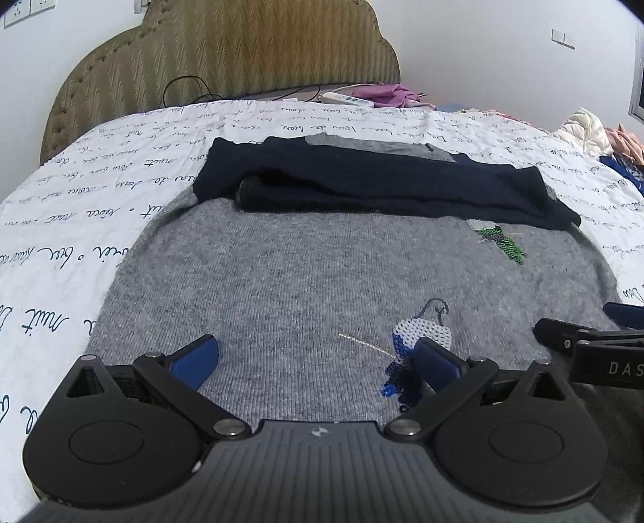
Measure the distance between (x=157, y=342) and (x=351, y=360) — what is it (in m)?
0.096

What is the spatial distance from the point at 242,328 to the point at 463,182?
26.5 centimetres

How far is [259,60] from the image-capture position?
0.942 meters

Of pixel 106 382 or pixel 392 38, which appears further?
pixel 392 38

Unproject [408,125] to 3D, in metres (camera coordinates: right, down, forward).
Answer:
(0.172, -0.272, 0.502)

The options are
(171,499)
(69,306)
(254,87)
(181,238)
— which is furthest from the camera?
(254,87)

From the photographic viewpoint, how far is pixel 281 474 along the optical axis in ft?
0.151

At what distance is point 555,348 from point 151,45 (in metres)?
1.077

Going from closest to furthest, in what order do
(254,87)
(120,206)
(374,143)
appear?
(120,206)
(374,143)
(254,87)

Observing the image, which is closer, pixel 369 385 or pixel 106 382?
pixel 106 382

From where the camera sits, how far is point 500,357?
134 mm

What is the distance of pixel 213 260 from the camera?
7.20 inches

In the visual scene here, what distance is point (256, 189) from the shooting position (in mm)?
229

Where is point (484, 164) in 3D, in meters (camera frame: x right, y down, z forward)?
(0.243, -0.153, 0.368)

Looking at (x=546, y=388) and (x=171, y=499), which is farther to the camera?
(x=546, y=388)

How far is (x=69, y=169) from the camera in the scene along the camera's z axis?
33.5cm

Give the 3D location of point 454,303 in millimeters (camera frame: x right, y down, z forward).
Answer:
(81, 20, 164)

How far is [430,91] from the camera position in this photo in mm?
1771

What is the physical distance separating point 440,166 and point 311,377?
28.4 centimetres

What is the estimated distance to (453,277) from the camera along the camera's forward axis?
0.182 metres

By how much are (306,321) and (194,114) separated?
0.576 meters

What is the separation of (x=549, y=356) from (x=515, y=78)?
211.5cm

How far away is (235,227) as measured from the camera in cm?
21.1
